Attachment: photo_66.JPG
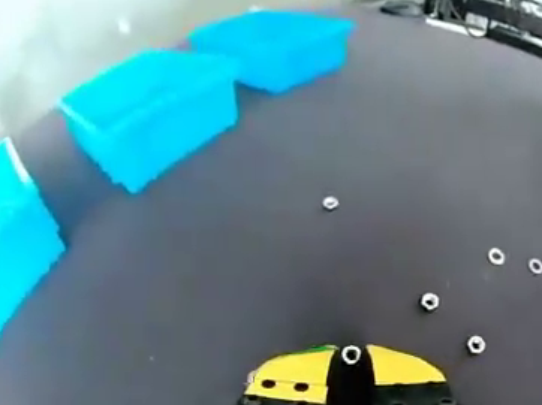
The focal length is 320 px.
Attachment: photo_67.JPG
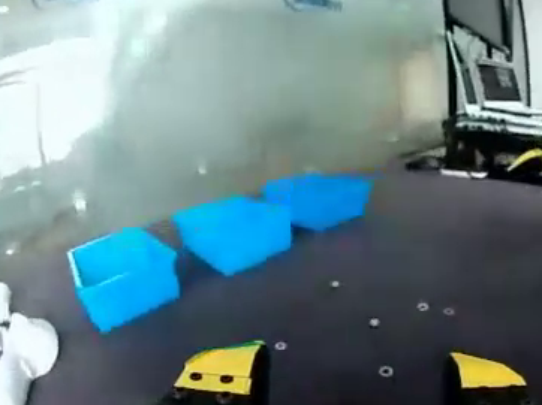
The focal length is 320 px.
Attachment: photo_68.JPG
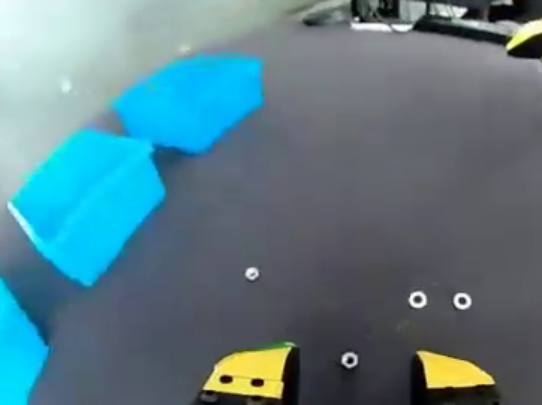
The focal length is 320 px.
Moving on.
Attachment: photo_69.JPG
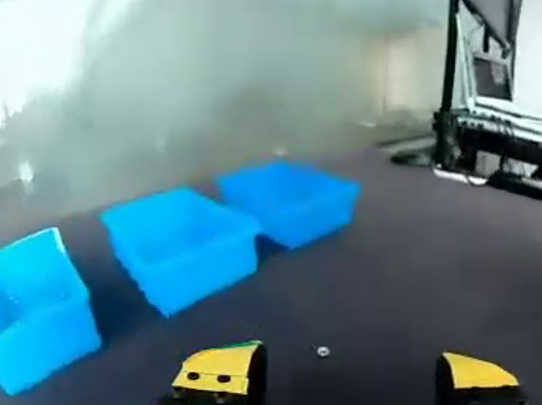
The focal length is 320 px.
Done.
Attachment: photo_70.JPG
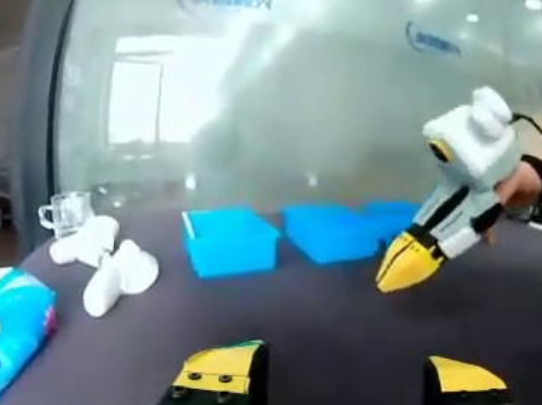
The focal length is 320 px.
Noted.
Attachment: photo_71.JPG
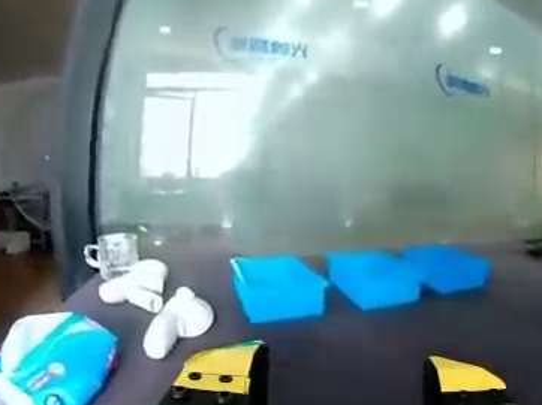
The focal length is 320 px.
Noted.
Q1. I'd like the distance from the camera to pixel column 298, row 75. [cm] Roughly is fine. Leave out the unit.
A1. 76

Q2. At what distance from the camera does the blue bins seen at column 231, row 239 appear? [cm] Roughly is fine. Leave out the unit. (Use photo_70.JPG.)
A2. 40

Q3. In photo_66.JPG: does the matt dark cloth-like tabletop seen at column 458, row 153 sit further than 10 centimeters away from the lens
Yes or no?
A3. yes

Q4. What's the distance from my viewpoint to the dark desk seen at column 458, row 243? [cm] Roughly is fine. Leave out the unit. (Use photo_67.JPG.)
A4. 36

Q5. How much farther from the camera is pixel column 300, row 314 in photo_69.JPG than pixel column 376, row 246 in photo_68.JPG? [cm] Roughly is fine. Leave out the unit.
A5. 7

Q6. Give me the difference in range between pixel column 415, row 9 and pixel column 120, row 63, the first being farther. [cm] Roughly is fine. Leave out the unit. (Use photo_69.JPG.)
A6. 47

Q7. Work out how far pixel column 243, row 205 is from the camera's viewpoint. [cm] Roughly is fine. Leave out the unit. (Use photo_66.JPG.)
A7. 20

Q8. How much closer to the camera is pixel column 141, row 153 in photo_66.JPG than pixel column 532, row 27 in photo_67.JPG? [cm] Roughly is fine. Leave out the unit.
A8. 203

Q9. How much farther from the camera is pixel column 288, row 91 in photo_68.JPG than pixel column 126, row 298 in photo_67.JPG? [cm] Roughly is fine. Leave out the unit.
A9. 7

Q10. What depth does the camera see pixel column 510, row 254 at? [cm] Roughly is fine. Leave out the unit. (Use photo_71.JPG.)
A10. 70

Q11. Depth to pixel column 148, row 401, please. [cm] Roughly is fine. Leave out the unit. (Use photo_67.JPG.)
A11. 20

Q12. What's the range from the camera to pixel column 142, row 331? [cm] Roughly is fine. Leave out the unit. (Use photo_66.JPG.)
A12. 15

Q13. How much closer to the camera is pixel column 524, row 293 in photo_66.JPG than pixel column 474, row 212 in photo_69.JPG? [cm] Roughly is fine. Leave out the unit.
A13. 31

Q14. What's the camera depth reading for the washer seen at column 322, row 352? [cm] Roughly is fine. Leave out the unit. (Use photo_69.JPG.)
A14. 21

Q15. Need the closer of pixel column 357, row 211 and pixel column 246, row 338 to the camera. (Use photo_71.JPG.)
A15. pixel column 246, row 338

